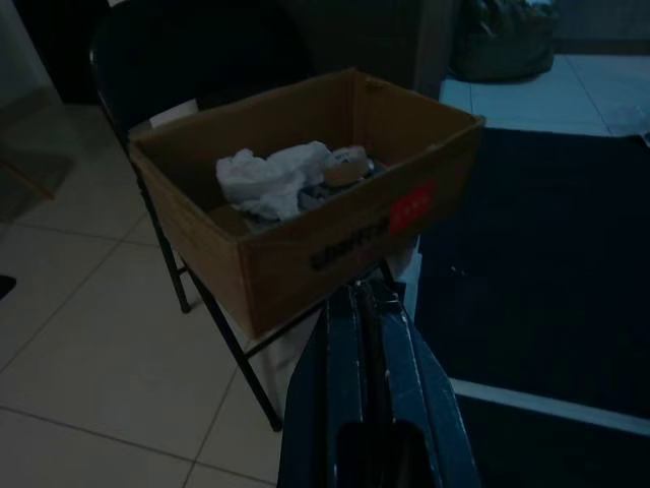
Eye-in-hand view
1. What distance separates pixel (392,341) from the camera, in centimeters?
7.7
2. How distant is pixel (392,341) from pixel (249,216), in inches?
24.3
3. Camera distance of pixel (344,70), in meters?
0.799
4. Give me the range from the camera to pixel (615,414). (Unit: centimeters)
82.1
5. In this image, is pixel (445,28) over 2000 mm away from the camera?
no
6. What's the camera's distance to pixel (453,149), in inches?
23.3
